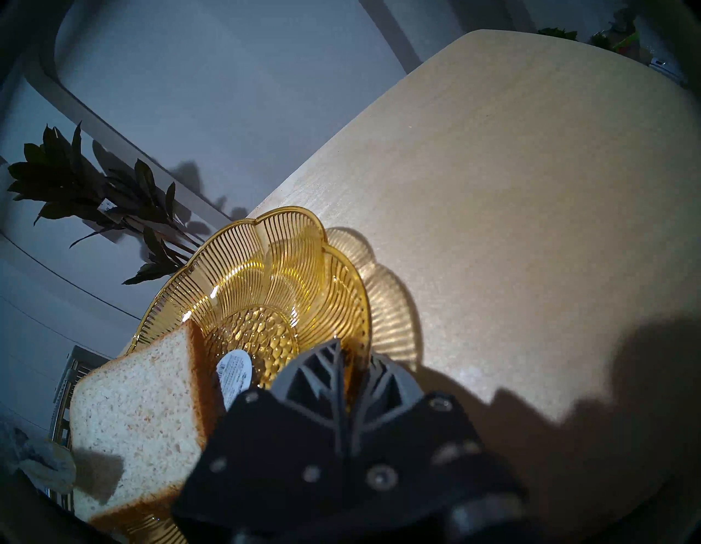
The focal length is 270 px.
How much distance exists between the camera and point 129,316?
197.8 cm

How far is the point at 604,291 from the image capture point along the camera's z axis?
7.3cm

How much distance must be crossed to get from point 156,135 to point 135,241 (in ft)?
2.014

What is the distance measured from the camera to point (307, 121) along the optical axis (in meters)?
1.385

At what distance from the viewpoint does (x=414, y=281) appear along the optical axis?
12.3 cm

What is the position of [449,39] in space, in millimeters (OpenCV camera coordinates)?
(548, -1252, 1218)

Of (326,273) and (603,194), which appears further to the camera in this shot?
(326,273)

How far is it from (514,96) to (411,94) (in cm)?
10.5

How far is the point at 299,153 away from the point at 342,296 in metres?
1.554

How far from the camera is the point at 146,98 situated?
112.0 centimetres

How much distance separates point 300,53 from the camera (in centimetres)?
103.2

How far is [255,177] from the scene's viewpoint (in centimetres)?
153.8

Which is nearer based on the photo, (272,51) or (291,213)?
(291,213)

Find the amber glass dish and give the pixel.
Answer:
(265, 273)

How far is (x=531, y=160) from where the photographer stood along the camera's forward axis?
11.5 cm

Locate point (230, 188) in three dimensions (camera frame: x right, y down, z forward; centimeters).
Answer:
(-69.6, -50.0, 154.7)

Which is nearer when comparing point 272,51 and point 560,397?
point 560,397

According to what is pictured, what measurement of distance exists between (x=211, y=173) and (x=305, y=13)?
962mm
